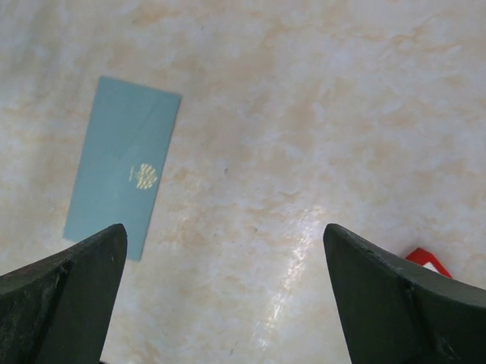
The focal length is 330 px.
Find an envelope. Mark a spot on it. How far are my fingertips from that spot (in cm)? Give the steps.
Where the fingertips would meet: at (225, 229), depth ≈ 14.9 cm
Envelope: at (123, 163), depth ≈ 42.5 cm
Ahead = object depth − fingertip depth = 42.5 − 14.9 = 27.6 cm
Right of the fingertips ≈ -13.9 cm
Down from the fingertips ≈ -4.7 cm
Total distance = √(ahead² + right² + down²) = √(27.6² + (-13.9)² + (-4.7)²) = 31.3 cm
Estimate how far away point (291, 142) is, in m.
0.407
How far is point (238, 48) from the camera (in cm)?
40.6
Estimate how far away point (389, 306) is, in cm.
8.8
